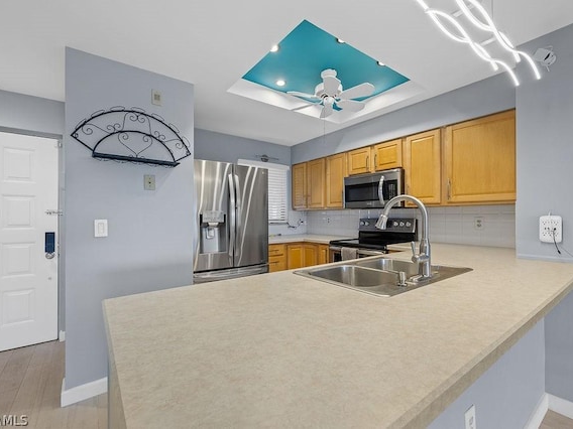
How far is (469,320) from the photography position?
0.82 metres

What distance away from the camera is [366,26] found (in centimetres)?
173

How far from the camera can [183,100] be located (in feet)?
7.75

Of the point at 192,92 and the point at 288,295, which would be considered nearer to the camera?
the point at 288,295

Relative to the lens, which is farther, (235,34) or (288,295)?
(235,34)

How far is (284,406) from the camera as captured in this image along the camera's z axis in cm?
45

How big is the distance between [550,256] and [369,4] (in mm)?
1890

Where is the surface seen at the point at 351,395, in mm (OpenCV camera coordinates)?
(112, 314, 486)

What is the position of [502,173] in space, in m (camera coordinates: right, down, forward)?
(1.75, -0.33, 2.31)

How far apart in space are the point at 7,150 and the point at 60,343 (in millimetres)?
1949

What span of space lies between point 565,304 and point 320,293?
178 cm

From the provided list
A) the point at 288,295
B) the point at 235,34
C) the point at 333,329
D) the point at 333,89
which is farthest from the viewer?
the point at 333,89

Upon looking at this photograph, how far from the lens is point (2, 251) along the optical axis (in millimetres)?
2528

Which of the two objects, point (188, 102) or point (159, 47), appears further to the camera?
point (188, 102)

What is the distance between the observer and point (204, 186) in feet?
8.82

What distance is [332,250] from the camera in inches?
134

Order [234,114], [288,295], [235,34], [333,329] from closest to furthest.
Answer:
[333,329] → [288,295] → [235,34] → [234,114]

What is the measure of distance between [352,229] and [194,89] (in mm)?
2759

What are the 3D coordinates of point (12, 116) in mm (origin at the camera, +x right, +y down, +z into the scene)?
(-2560, -918, 2514)

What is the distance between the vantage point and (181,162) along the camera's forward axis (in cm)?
235

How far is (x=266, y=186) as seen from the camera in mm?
3262

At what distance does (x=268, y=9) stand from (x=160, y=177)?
1.45 meters

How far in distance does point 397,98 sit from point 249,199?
6.11 ft
